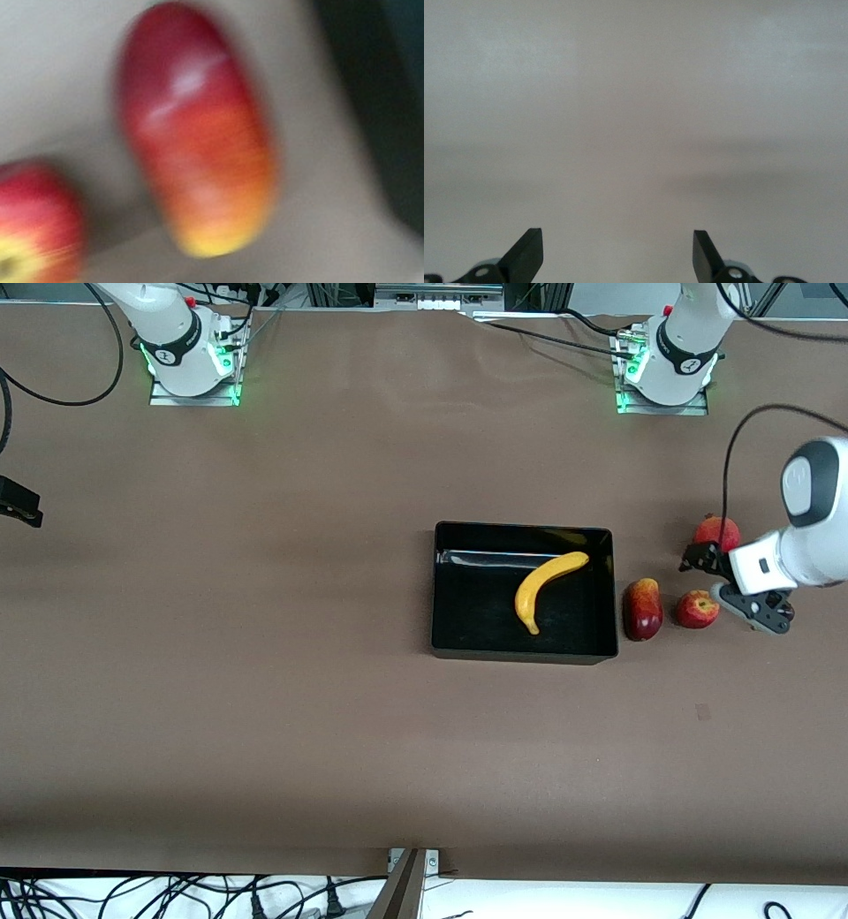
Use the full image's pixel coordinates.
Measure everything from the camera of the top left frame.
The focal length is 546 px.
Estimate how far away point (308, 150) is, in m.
0.301
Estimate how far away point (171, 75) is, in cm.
22.3
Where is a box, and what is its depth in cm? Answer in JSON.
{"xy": [357, 65], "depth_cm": 26.1}
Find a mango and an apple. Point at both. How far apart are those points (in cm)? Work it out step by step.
Mango: at (197, 127), depth ≈ 22.6 cm
Apple: at (0, 245), depth ≈ 20.8 cm
Difference in the image plane ≈ 8.8 cm
Depth difference = 22.6 - 20.8 = 1.8 cm
Straight-line distance = sqrt(difference in the image plane^2 + depth difference^2) = sqrt(8.8^2 + 1.8^2) = 9.0 cm
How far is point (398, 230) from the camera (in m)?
0.327
